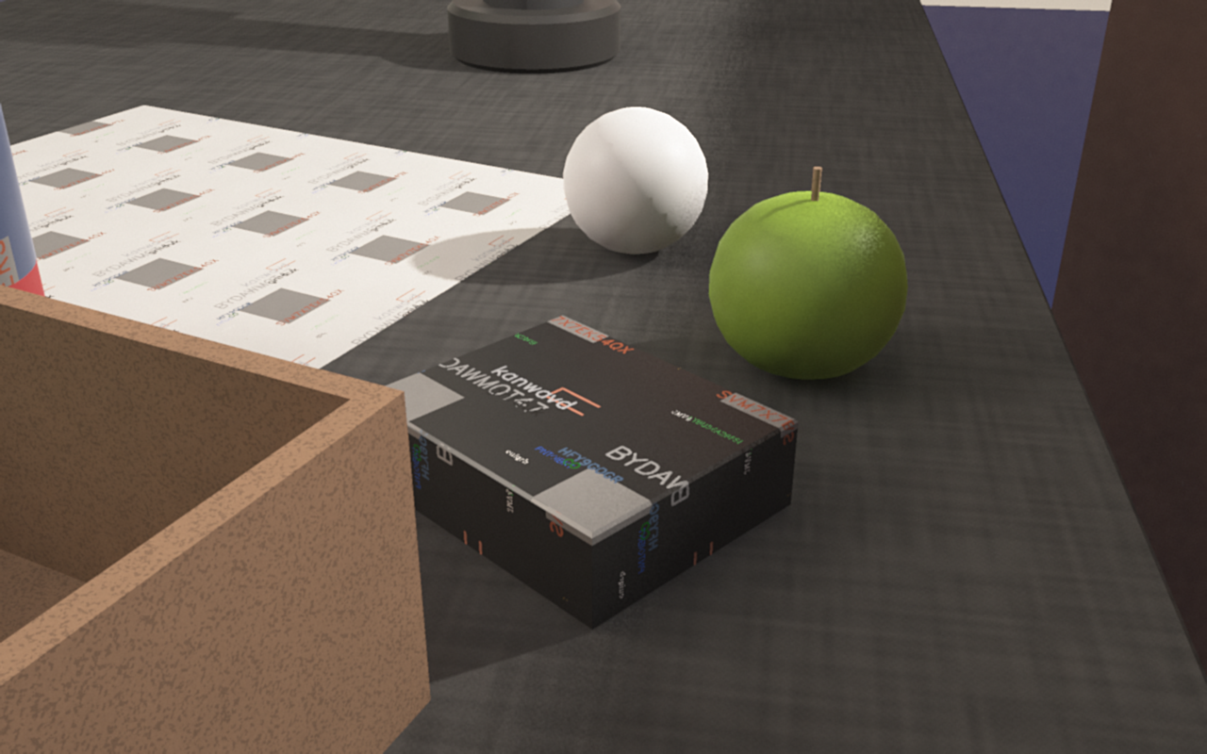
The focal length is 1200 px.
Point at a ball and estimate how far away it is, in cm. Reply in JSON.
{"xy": [635, 180], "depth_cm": 44.3}
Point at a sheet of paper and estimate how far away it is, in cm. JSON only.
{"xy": [263, 227], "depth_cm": 50.4}
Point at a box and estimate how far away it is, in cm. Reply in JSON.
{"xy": [590, 463], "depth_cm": 28.9}
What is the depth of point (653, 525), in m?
0.278
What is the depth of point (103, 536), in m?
0.274
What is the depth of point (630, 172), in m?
0.443
